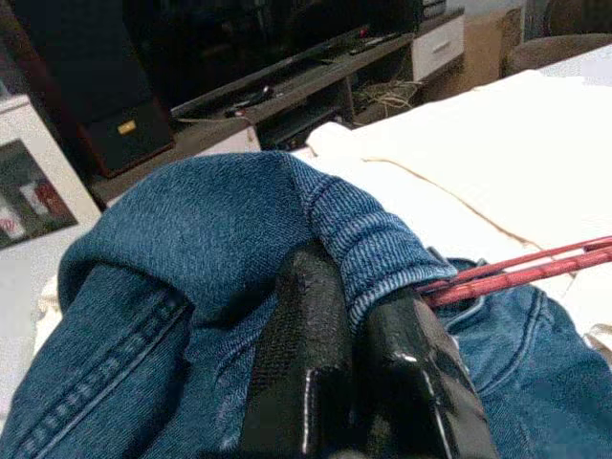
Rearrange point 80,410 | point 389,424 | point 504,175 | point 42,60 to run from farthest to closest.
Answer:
point 42,60 → point 504,175 → point 80,410 → point 389,424

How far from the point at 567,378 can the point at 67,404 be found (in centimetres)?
18.0

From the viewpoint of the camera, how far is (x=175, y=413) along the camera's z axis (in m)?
0.103

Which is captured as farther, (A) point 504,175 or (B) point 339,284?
(A) point 504,175

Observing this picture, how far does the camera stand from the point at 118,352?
0.101 meters

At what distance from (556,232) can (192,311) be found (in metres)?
0.337

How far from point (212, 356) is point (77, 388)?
0.033 metres

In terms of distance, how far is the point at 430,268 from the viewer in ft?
0.237

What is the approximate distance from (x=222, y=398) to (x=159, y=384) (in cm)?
1.8

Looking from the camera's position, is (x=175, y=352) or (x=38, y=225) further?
(x=38, y=225)

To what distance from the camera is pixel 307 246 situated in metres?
0.088

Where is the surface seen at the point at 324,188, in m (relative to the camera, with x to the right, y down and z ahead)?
(0.004, -0.010, 0.090)

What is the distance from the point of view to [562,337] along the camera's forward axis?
0.558 ft

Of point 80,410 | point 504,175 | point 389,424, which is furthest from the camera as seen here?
point 504,175

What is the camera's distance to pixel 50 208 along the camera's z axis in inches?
44.22

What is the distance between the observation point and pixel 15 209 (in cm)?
108.8

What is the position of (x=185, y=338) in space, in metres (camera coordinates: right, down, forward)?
(-0.035, 0.030, 0.108)

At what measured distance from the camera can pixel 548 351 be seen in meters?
0.164

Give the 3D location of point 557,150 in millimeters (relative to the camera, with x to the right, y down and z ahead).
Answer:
(322, -104, 498)

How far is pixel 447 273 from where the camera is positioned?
7.5cm

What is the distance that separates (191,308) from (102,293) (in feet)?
0.079

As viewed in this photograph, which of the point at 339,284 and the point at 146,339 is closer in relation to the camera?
the point at 339,284

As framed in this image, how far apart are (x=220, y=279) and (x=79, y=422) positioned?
48 millimetres
